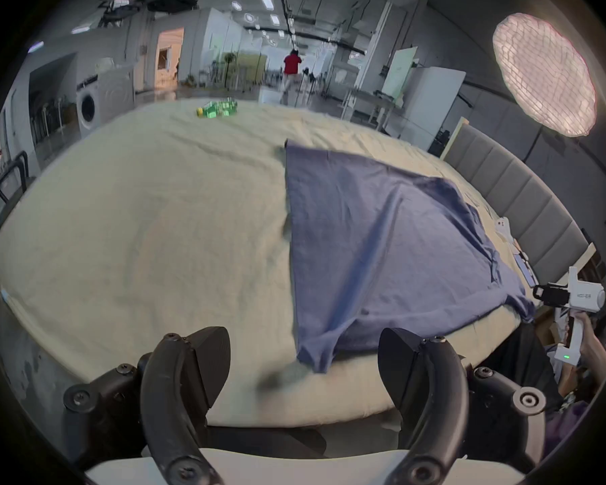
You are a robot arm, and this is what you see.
Of point (186, 318) and point (176, 245), the camera is closer to point (186, 318).
Checking point (184, 164) against point (419, 98), the one with less depth is point (184, 164).
The estimated depth of point (372, 324) from the camera is 17.3cm.
A straight line from point (419, 98) to point (176, 245) would be 410.6cm long.
